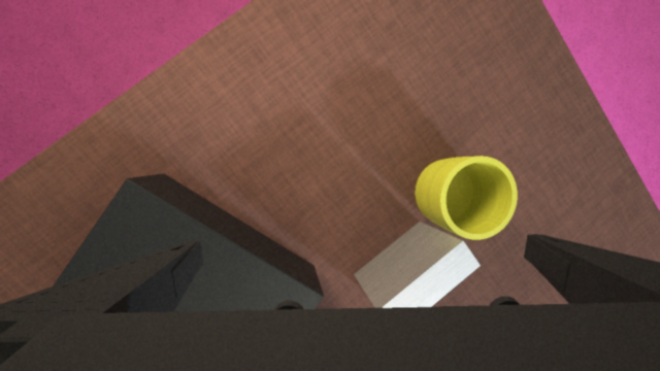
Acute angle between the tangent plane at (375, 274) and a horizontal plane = 90°
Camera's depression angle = 80°
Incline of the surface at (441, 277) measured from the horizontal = 0°
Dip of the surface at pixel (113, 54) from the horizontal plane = 0°
